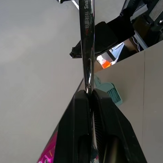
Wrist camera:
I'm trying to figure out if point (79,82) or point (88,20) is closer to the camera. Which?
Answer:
point (88,20)
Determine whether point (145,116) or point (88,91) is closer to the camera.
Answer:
point (88,91)
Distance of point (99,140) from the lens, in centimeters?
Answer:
7 centimetres
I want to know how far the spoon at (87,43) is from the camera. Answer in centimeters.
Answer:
9 centimetres
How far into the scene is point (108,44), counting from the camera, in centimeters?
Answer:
14 centimetres
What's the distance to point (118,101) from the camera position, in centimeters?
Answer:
48 centimetres
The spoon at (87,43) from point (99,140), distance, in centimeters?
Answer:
6 centimetres
